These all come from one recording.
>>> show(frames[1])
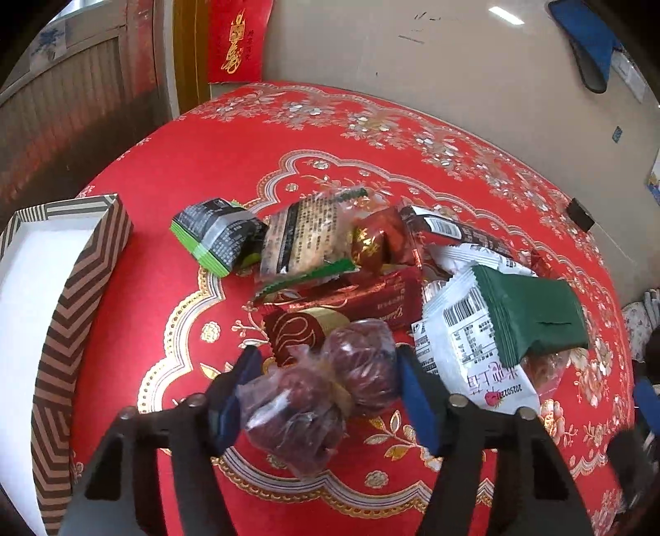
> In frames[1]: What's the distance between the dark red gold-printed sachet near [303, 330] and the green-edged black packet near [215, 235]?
About 69mm
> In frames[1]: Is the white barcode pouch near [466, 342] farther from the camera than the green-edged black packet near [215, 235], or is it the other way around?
The green-edged black packet
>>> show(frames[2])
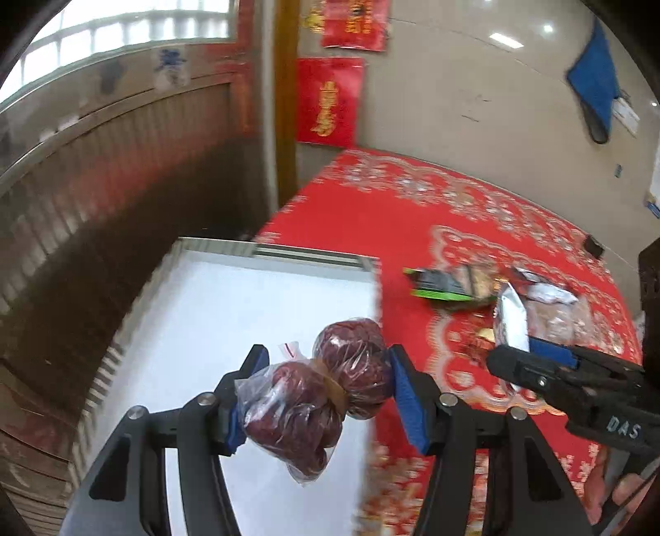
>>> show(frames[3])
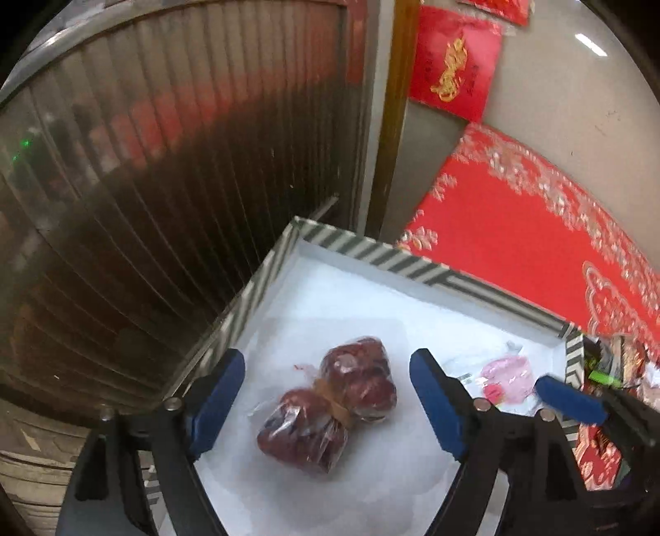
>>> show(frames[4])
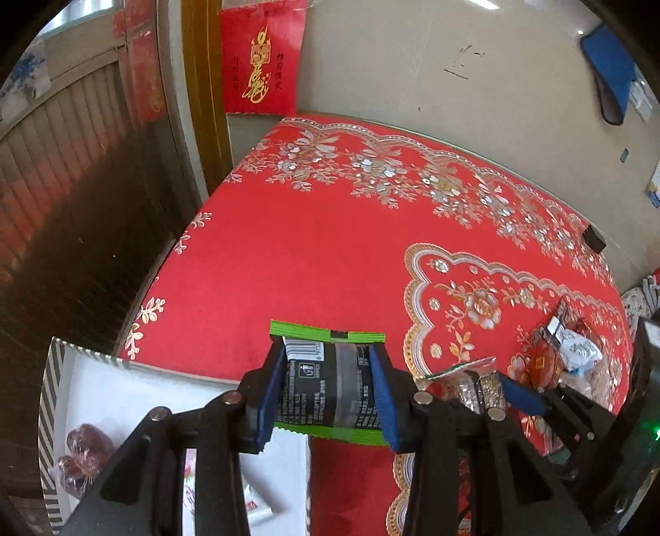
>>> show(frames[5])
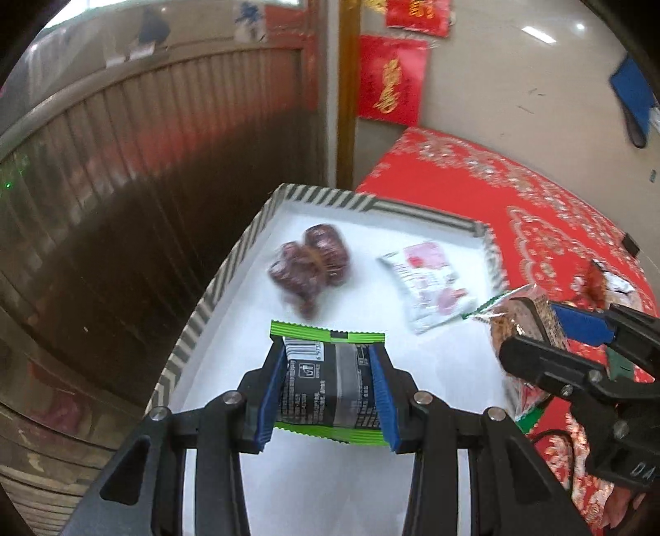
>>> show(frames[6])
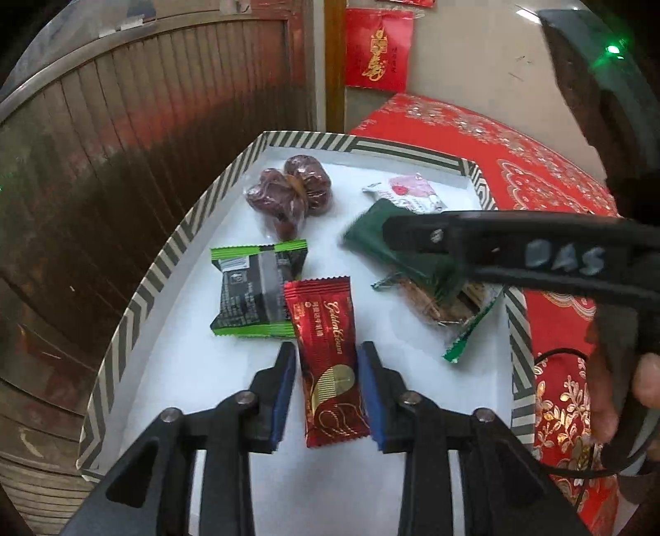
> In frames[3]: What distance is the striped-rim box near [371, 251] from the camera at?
About 147mm
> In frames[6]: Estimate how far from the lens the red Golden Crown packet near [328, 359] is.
About 114mm
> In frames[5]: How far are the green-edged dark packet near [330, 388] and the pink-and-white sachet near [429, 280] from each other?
About 131mm
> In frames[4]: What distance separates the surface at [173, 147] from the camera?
About 389mm
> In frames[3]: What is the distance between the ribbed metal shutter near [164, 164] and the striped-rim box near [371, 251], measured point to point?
About 192mm
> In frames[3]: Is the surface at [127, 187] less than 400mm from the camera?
Yep
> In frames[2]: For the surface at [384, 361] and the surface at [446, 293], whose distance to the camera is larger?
The surface at [446, 293]
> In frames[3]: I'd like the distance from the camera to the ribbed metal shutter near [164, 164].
About 173mm
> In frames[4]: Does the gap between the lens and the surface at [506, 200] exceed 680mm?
Nope
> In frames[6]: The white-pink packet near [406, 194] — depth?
About 187mm
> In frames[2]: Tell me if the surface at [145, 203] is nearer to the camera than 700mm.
Yep
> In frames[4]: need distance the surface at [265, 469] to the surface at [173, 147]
About 545mm
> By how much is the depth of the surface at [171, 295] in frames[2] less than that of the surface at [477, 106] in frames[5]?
205mm
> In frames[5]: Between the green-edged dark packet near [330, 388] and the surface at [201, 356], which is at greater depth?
The surface at [201, 356]
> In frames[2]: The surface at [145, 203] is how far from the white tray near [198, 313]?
About 232mm
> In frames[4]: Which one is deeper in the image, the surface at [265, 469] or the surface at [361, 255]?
The surface at [361, 255]
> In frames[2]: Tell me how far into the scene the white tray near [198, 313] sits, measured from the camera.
About 231mm
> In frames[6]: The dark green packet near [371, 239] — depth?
About 153mm
